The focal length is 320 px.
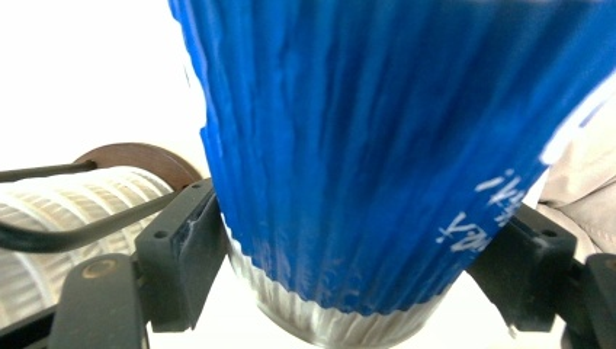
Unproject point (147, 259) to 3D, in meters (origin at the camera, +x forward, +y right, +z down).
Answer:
(0.066, -0.034, 0.018)

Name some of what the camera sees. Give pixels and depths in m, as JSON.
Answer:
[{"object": "blue sleeve", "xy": [363, 159], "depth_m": 0.044}]

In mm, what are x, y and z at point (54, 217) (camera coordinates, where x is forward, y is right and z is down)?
(116, -94, 16)

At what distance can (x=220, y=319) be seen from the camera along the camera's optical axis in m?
0.226

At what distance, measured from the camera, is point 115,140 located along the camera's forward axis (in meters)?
0.211

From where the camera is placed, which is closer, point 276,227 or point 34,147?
point 276,227

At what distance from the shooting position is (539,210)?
1.163 feet

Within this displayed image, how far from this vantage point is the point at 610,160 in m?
0.299

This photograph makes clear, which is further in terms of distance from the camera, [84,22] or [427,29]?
[84,22]

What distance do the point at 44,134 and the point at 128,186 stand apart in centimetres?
9.7

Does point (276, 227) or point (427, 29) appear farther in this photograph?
point (276, 227)

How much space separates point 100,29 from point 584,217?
458 millimetres

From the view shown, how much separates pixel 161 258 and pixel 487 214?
6.2cm

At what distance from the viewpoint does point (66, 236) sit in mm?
99

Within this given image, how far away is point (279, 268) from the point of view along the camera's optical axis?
67 millimetres

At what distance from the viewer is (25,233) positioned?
91mm

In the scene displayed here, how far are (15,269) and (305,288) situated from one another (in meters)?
0.088

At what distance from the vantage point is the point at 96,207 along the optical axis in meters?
0.136
